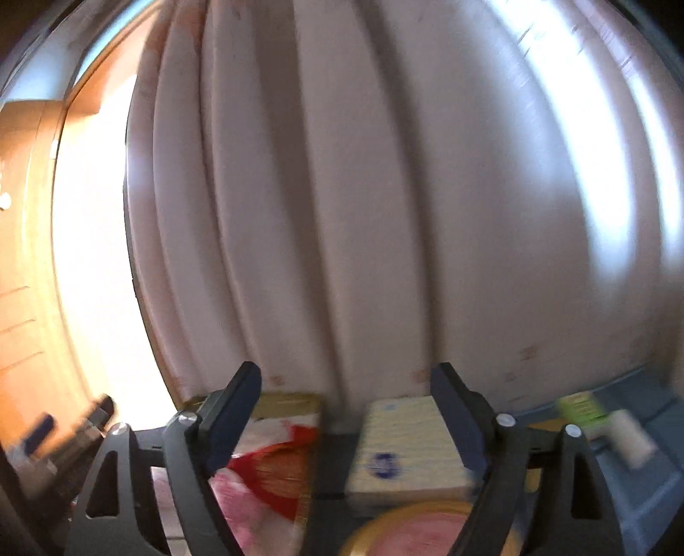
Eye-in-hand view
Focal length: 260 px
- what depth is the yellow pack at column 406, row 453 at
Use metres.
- It's roughly 0.182 metres from the lens.
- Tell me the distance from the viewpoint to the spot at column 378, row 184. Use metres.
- It's roughly 0.210 metres from the lens.
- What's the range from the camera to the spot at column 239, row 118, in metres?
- Somewhere near 0.201 metres.
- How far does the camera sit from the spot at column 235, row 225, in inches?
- Its depth is about 8.9 inches.
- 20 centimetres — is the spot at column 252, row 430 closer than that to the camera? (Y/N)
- N
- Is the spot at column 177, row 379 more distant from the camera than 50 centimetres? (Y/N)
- N
